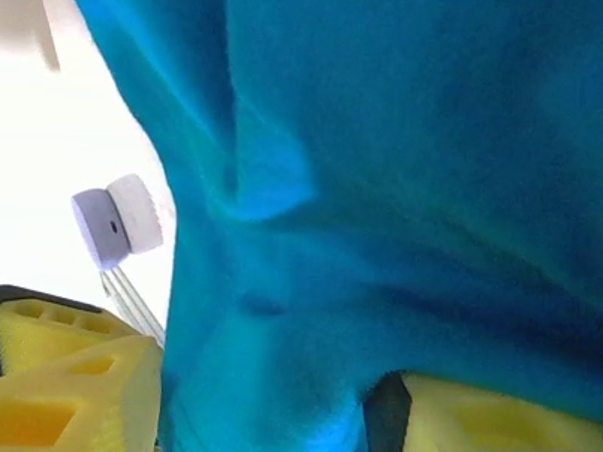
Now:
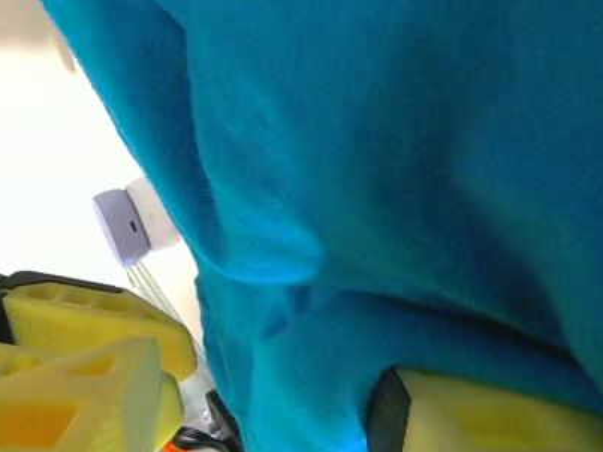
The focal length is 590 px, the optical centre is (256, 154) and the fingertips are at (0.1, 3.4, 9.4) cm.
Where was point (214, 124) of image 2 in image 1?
[253, 28]
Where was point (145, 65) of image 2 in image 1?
out of view
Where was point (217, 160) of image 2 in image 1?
[250, 70]
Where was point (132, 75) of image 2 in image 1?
[159, 2]
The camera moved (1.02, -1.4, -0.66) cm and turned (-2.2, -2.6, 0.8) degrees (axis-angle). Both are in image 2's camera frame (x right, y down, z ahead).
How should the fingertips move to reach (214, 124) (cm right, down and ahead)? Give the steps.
In image 1: (253, 28)
Lens distortion: small
Corrected for the turn = (253, 28) rotated by (2.2, 2.6, -0.8) degrees = (278, 4)
Shift in y = 4 - 124 = -120 px
Pixels from centre = 4 - 154 = -150 px
Depth = (focal length * move down - pixels from centre * move ahead) / shift = (590 * (-1.4) - (-150) * (-0.66)) / (-120) = (-826 - 99) / (-120) = -925 / (-120) = 7.7 cm
Right of the camera = (x - centre x) * depth / focal length = (214 - 256) * 7.7 / 590 = -0.5 cm
Down from the camera = (y - centre y) * depth / focal length = (124 - 154) * 7.7 / 590 = -0.4 cm
From the fingertips = (right, down, depth) - fingertips = (-0.5, -0.4, 7.7) - (0.1, 3.4, 9.4) = (-0.6, -3.8, -1.7) cm
Would closing now pinch that exact spot? no
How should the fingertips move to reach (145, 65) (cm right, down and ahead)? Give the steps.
In image 1: out of view, so can't triangulate
Depth: about 10.4 cm
Right of the camera = (x - centre x) * depth / focal length = (145 - 256) * 10.4 / 590 = -2.0 cm
Down from the camera = (y - centre y) * depth / focal length = (65 - 154) * 10.4 / 590 = -1.6 cm
From the fingertips = (right, down, depth) - fingertips = (-2.0, -1.6, 10.4) - (0.1, 3.4, 9.4) = (-2.1, -5.0, 1.0) cm
Would closing now pinch that exact spot? no
